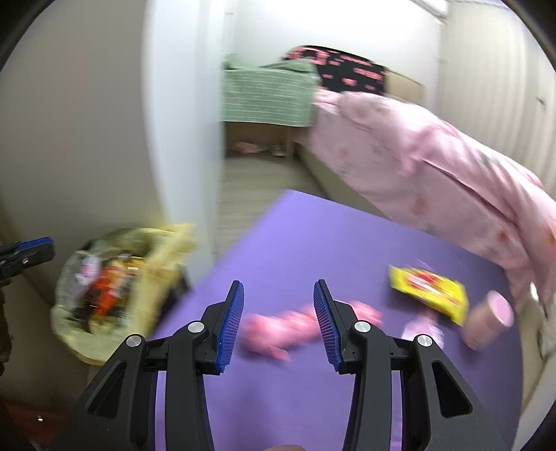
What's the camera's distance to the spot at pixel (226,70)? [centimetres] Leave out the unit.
121.6

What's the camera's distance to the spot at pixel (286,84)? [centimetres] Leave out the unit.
133.8

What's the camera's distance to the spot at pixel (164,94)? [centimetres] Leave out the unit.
24.8

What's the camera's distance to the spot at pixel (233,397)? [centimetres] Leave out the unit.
15.0

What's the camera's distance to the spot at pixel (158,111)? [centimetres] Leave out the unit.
23.9

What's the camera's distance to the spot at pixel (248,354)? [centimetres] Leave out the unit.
18.7

